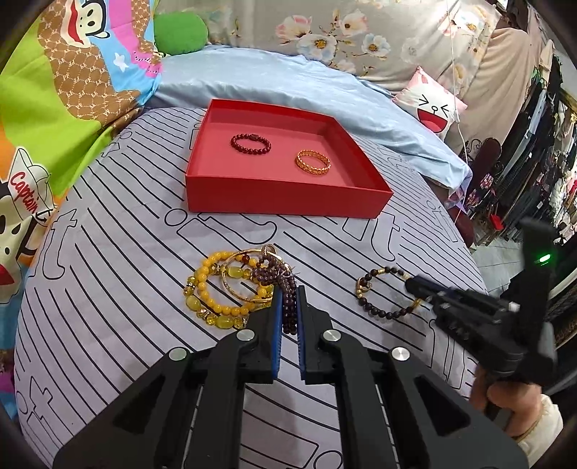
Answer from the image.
**Question:** Based on this photo, what's the distance between the surface at column 409, row 215 and the surface at column 100, row 235, in cm?
**Answer:** 42.6

**Question:** Checking: how far is the surface at column 152, row 104 from the surface at column 115, row 351, in cm?
**Answer:** 55.6

**Question:** distance from camera to the surface at column 409, row 215, in cm?
**Answer:** 32.7

**Question:** What is the distance between the surface at column 133, row 292 and the surface at column 189, row 327, measured point to point, in cm?
**Answer:** 6.0

**Question:** Give me the difference in range between the surface at column 152, row 104 and the surface at column 115, row 351, the first being farther. Answer in cm.
**Answer:** 29.6

